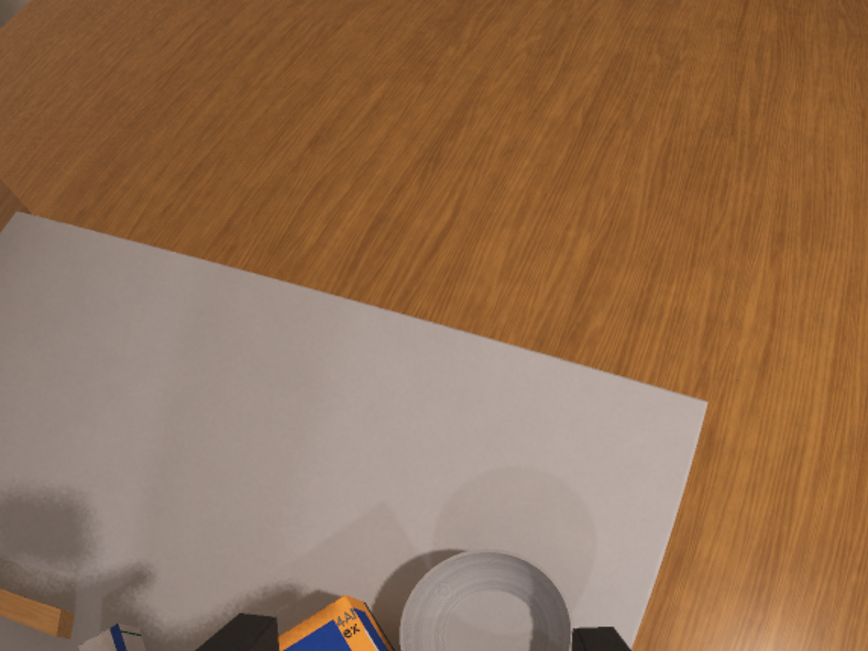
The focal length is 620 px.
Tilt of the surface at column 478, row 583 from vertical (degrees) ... 42
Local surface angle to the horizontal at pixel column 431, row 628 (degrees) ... 50
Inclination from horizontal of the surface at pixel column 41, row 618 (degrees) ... 0
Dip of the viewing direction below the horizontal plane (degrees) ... 56
